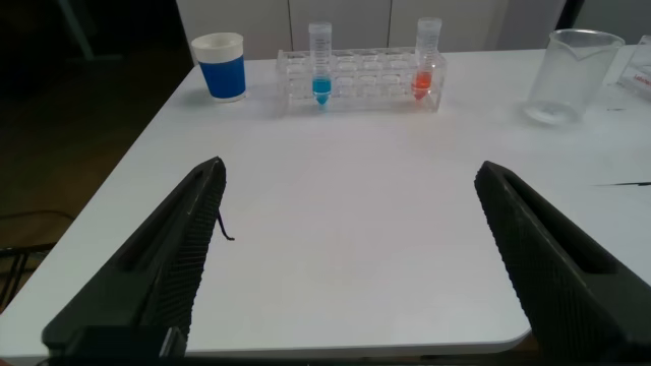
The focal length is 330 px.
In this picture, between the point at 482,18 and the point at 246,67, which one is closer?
the point at 246,67

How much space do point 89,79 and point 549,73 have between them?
9.856 ft

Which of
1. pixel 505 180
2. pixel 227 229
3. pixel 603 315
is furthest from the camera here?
pixel 227 229

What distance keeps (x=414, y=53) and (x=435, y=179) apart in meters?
0.22

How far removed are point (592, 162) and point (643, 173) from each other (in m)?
0.05

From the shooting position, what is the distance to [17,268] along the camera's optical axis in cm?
107.6

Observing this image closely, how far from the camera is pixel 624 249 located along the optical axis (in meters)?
0.29

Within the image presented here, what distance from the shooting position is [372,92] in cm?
47.8

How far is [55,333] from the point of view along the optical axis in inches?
2.38

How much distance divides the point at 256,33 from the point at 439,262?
1244mm

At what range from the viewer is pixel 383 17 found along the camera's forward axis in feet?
4.27

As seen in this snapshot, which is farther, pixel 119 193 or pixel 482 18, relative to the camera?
pixel 482 18

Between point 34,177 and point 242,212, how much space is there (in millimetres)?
1871

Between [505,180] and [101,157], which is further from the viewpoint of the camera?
[101,157]

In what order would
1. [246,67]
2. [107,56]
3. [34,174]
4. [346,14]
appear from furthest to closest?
1. [107,56]
2. [34,174]
3. [346,14]
4. [246,67]

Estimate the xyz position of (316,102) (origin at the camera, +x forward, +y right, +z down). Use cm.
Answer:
(50.3, -0.4, -12.2)

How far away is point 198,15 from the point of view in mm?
1187

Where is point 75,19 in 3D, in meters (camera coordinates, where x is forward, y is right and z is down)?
(2.719, -2.036, -1.354)

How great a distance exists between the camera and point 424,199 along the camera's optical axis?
34.8 cm

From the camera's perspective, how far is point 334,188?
367 mm

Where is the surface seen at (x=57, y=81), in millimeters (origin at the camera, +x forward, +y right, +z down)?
(2490, -2005, -765)

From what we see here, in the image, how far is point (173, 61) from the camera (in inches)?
106.08

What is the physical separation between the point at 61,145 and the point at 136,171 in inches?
74.96
